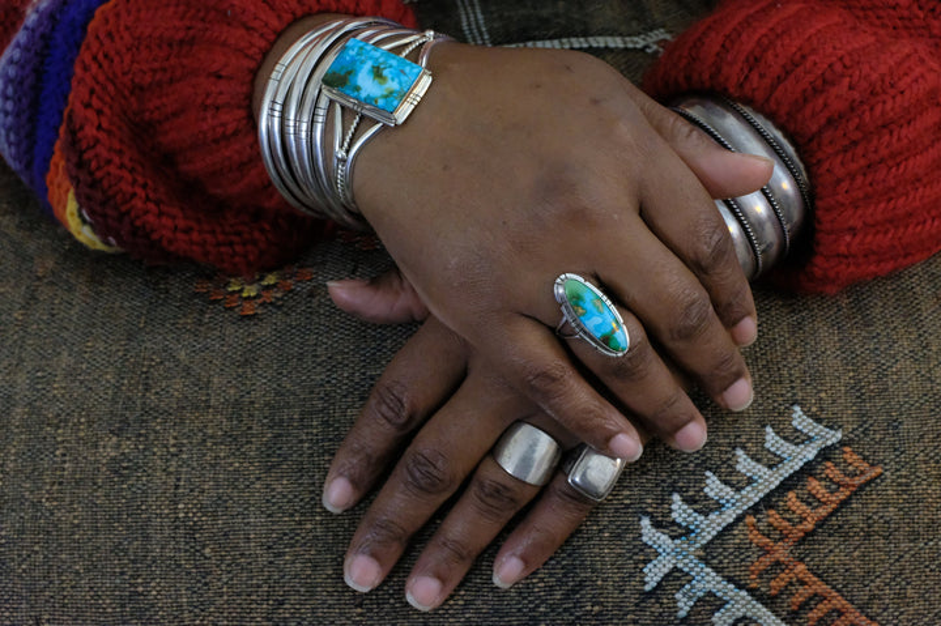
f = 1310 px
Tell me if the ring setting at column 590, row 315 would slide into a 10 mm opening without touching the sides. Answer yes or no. No.
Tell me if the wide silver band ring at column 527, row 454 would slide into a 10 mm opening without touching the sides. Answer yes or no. No.
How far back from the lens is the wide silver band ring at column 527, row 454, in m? Approx. 0.538 m.
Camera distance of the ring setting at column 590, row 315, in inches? Approx. 19.8 in.
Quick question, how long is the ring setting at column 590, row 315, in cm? Approx. 3.9 cm.
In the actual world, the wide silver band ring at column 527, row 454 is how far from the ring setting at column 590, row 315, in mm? Approx. 71 mm.
